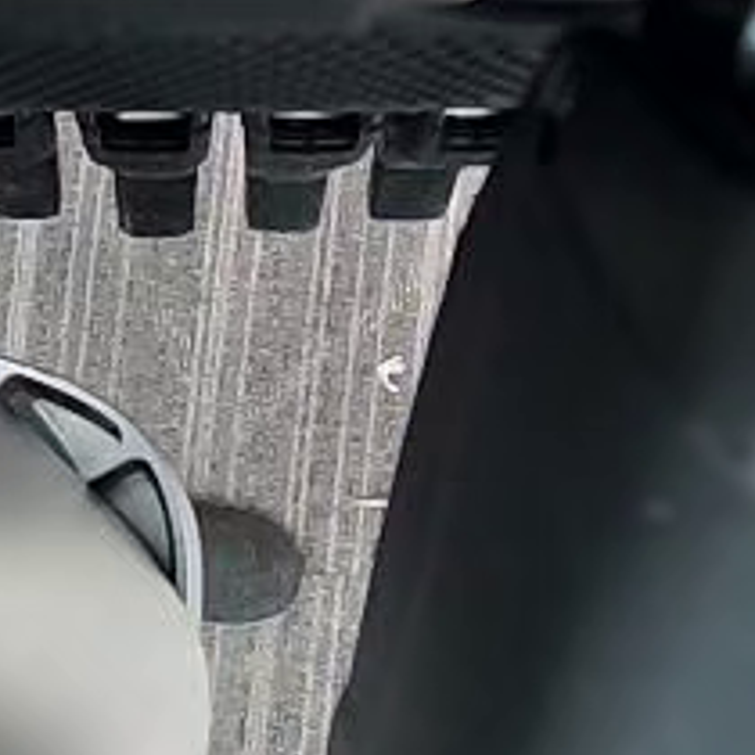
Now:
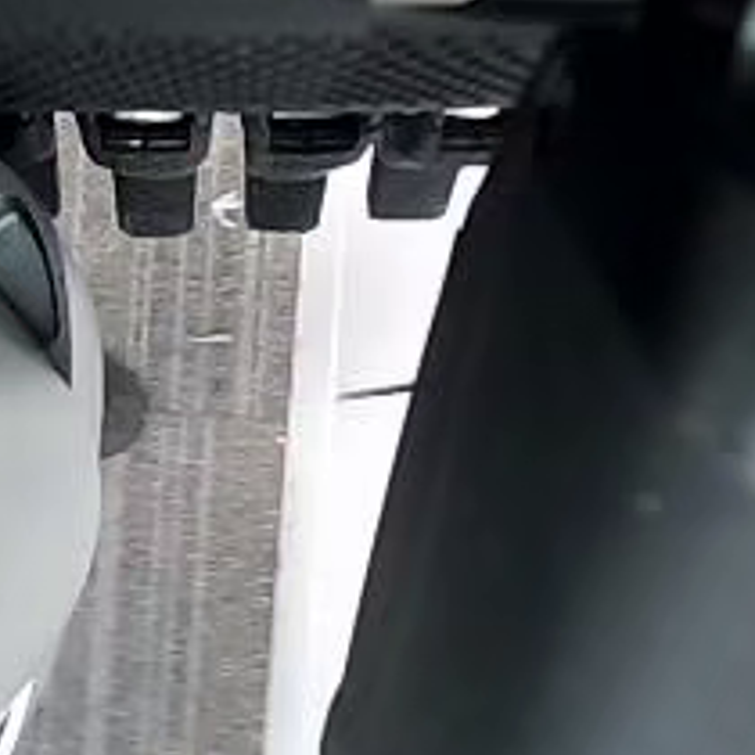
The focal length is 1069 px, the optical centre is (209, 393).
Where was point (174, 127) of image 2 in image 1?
on the gripper
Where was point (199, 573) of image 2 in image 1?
hidden
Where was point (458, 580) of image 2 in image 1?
on the gripper
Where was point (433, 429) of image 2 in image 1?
on the gripper
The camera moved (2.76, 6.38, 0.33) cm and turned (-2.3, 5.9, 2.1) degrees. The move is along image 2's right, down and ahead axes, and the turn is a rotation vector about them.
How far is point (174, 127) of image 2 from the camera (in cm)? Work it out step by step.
Match in image 1: it moves with the camera, so can't triangulate
Estimated depth: about 12.4 cm
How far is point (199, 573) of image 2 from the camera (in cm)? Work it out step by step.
Match in image 1: hidden, so can't triangulate
Estimated depth: about 58.3 cm
